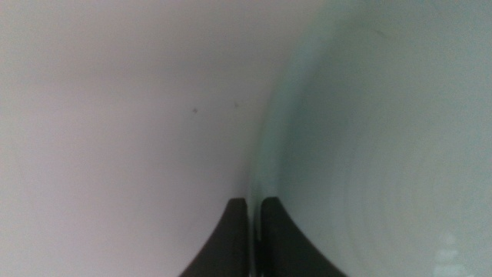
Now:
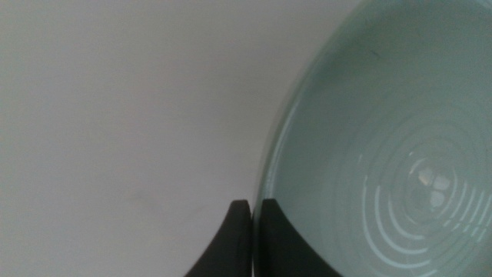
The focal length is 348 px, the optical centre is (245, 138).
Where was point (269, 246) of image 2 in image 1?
on the gripper
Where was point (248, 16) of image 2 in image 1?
out of view
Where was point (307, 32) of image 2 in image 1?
out of view
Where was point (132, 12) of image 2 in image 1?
out of view
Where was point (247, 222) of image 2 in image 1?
on the gripper
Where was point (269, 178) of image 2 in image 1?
moved
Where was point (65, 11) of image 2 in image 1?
out of view
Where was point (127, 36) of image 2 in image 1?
out of view
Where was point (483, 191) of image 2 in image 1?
out of view
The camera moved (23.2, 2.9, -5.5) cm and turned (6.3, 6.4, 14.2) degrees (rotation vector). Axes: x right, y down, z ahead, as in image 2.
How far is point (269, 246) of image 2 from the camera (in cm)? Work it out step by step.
Match in image 1: it moves with the camera, so can't triangulate
Estimated depth ≈ 8.8 cm
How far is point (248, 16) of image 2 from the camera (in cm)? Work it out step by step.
Match in image 1: out of view, so can't triangulate
Estimated depth ≈ 26.1 cm
